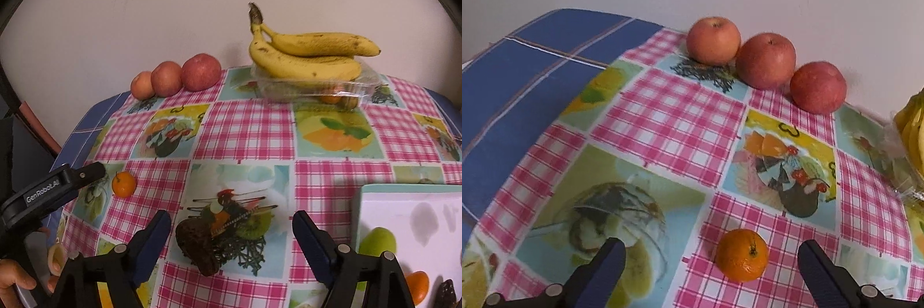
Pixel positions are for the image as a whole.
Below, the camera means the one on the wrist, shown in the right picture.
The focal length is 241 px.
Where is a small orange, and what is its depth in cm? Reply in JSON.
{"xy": [743, 254], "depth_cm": 14.3}
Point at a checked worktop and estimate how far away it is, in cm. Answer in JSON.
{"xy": [667, 128], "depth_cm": 21.4}
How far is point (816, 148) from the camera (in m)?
0.252
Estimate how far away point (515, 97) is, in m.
0.199
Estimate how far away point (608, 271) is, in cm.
8.6
